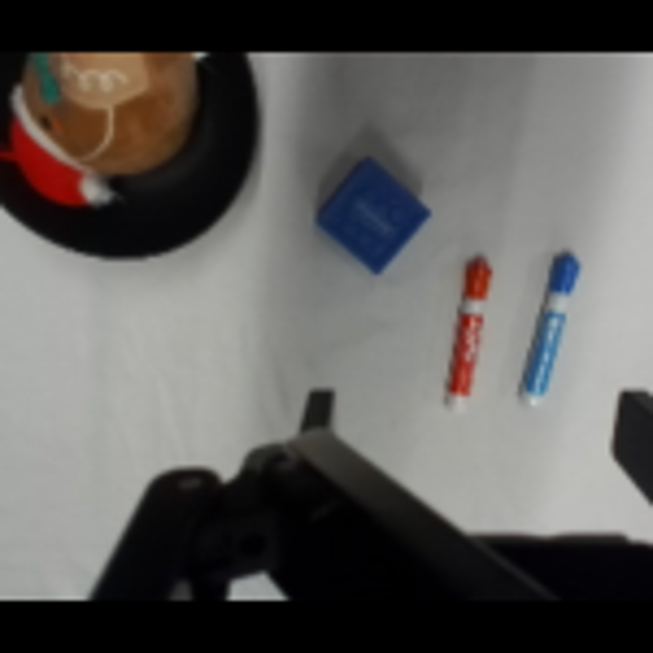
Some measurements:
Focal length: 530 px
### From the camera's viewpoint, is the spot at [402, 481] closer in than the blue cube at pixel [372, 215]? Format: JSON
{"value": false}

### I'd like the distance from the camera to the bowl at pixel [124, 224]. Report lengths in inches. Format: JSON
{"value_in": 14.5}

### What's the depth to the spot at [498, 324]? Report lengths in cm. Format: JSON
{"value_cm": 42.2}

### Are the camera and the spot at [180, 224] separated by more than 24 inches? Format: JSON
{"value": false}

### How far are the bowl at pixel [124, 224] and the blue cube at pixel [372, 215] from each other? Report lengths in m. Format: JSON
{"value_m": 0.167}

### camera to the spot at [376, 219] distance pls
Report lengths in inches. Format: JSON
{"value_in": 13.8}

